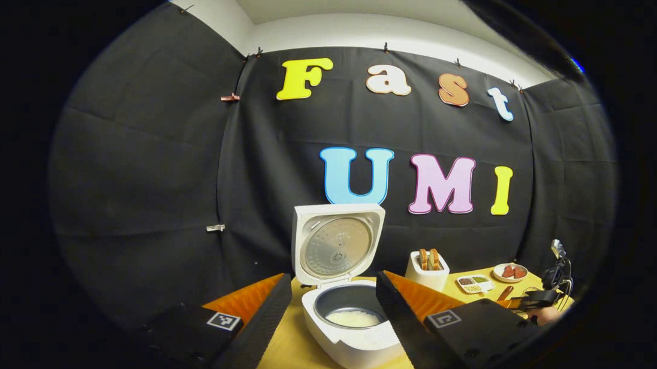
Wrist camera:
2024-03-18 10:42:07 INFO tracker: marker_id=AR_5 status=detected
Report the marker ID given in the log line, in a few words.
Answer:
AR_5
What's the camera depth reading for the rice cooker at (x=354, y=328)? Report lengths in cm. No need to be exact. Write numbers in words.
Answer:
Twenty-seven centimetres
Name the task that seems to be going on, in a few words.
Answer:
Opening or closing a rice cooker
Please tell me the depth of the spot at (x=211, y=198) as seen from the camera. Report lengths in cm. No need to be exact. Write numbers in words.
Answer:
Eighty centimetres
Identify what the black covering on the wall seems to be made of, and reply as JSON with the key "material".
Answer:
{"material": "fabric"}
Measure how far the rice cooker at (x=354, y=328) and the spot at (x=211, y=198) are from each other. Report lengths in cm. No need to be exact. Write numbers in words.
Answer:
Eighty-four centimetres
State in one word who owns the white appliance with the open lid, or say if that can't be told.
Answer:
Unknown
